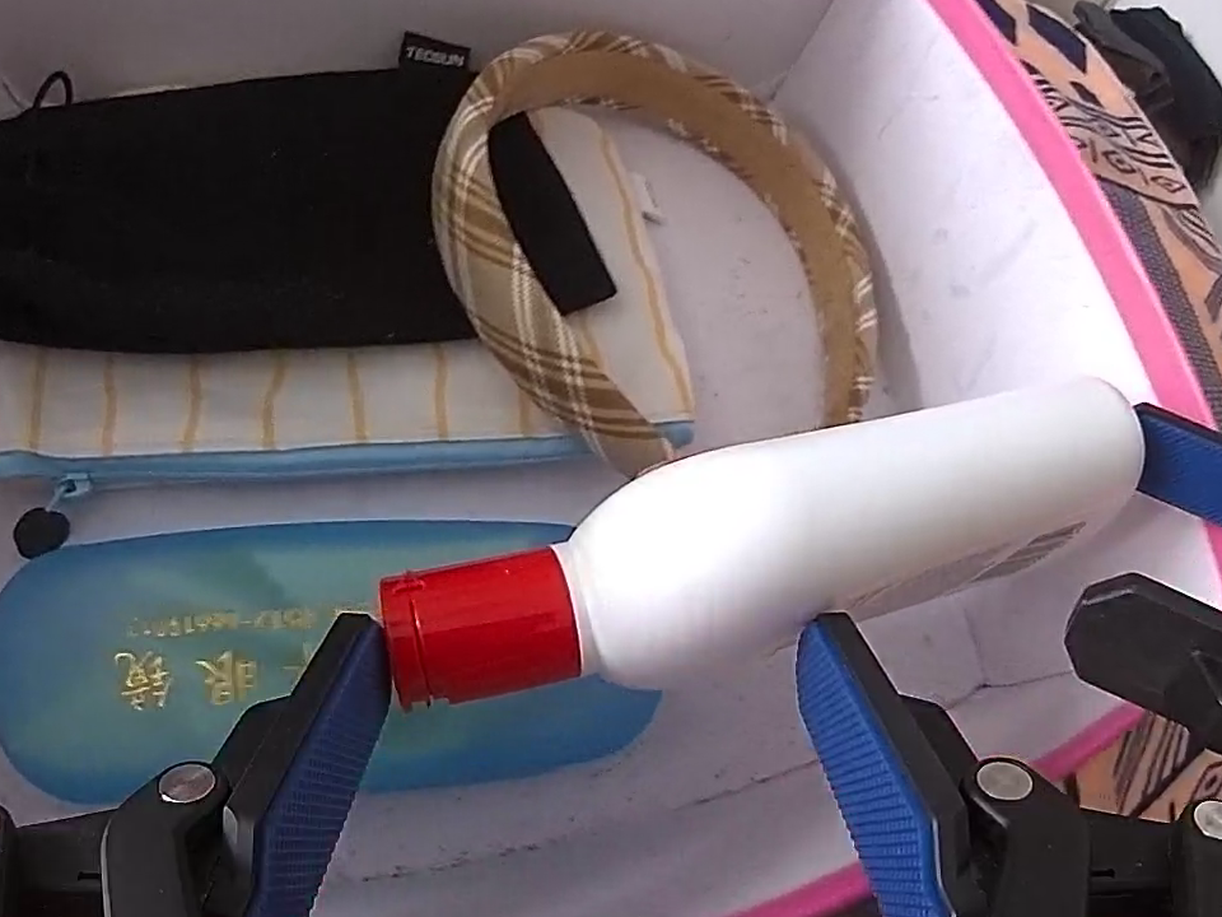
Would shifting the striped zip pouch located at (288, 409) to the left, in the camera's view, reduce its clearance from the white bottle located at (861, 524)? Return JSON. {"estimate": "no"}
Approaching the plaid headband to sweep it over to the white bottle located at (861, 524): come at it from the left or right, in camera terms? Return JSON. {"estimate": "left"}
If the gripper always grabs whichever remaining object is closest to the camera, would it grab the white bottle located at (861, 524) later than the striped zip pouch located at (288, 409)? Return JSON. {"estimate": "no"}
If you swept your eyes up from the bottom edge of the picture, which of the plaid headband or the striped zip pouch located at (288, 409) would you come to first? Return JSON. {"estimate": "the striped zip pouch"}
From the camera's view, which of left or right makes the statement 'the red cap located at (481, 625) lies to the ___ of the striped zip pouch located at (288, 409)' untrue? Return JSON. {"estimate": "left"}
